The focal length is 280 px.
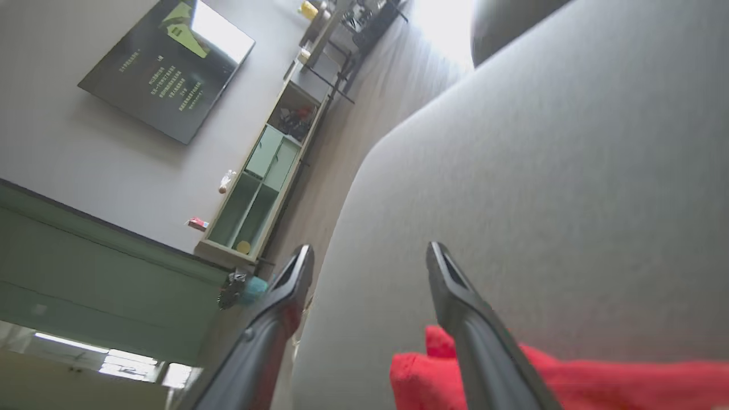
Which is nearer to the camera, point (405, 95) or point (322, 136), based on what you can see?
point (405, 95)

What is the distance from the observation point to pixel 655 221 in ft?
0.490

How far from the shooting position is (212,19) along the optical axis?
2.380 meters

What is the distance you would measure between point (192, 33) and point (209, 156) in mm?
1037

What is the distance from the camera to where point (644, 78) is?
0.608 feet

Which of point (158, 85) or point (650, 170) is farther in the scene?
point (158, 85)

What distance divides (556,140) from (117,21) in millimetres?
3154

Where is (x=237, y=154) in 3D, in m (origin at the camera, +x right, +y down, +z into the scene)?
(-1.066, -0.416, 2.375)

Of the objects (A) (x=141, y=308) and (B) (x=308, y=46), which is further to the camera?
(B) (x=308, y=46)

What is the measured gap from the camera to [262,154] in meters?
2.103

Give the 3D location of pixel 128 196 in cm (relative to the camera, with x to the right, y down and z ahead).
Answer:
(-171.2, -5.3, 200.5)

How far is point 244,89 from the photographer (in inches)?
97.84

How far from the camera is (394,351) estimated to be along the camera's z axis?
26.8 cm

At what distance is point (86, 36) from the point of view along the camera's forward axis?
2.019 metres

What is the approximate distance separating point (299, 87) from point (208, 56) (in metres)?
0.806

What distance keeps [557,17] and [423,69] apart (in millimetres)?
1238

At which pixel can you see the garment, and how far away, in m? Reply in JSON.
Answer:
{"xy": [603, 381], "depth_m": 0.132}

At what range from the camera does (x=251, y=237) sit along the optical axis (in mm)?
2150
